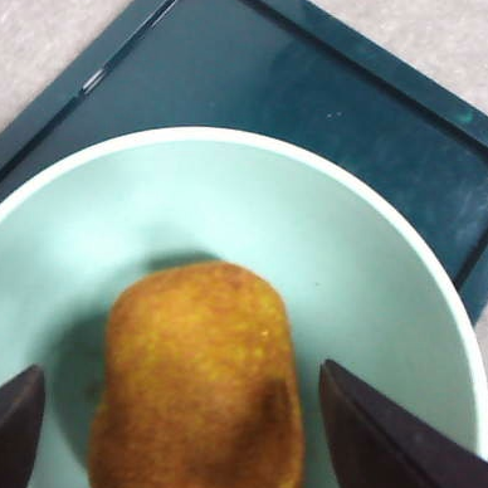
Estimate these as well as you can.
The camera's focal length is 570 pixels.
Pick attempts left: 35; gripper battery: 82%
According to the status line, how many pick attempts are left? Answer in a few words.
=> 35 pick attempts
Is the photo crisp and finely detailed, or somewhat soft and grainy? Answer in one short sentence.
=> The photo is somewhat soft and grainy.
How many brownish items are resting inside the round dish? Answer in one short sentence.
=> There is one brownish item in the dish.
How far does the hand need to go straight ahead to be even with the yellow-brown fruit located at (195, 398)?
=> about 0.2 inches
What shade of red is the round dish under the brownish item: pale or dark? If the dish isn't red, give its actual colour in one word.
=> Green
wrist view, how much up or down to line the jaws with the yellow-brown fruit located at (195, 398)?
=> down: 0.3 inches
